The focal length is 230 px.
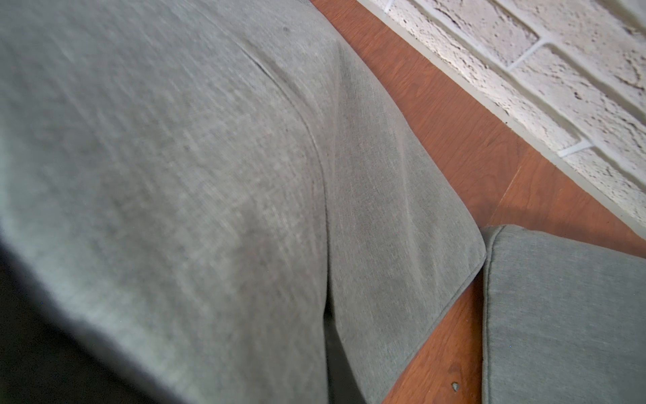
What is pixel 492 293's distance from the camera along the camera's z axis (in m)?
0.21

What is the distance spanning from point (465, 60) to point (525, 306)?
266mm

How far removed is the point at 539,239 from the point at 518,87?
0.17 m

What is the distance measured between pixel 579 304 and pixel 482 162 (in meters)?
0.16

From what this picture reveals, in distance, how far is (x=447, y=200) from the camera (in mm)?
238

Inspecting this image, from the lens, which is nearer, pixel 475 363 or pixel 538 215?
pixel 475 363

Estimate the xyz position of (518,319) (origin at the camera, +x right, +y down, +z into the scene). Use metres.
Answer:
(0.187, 0.103, 0.209)

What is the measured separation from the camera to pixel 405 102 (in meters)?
0.29

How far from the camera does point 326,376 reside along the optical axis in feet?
0.22

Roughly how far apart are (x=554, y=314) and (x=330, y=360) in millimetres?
269

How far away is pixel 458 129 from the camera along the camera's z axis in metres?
0.30

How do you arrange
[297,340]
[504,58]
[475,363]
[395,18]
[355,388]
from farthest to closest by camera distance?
1. [395,18]
2. [504,58]
3. [475,363]
4. [297,340]
5. [355,388]

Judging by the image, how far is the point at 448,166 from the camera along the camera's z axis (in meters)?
0.28

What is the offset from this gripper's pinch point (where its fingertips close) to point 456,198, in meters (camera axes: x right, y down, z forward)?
(0.150, -0.053, 0.147)

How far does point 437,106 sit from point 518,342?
0.838ft

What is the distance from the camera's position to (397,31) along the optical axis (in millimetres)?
314

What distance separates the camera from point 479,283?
0.24m

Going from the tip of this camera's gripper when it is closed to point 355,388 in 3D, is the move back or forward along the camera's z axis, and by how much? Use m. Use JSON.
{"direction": "back", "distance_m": 0.034}

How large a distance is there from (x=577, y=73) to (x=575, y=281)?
0.646 ft

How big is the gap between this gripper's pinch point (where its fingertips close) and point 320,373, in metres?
0.02

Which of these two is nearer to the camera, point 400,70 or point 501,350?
point 501,350

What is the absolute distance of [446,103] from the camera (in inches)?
11.92

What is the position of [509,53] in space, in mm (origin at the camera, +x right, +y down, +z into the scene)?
(217, -154, 253)

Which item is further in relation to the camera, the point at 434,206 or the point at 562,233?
the point at 562,233

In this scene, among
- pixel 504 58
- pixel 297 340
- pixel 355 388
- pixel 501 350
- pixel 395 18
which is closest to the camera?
pixel 355 388

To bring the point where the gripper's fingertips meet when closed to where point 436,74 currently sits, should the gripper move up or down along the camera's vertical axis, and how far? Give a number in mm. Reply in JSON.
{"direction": "up", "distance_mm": 211}

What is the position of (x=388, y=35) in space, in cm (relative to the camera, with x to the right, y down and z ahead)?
(10.0, -21.2, 31.3)
